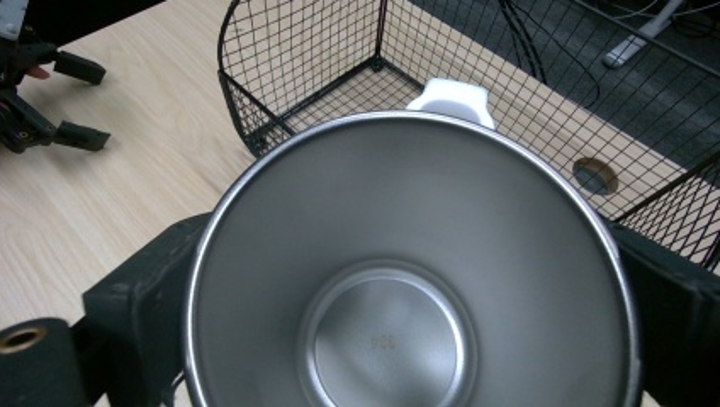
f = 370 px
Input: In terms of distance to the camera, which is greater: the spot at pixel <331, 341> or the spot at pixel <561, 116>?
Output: the spot at pixel <561, 116>
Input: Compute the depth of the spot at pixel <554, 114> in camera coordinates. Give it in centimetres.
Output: around 40.8 centimetres
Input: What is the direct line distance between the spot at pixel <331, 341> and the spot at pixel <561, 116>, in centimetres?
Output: around 43.8 centimetres
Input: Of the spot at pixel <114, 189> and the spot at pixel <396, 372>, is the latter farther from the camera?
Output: no
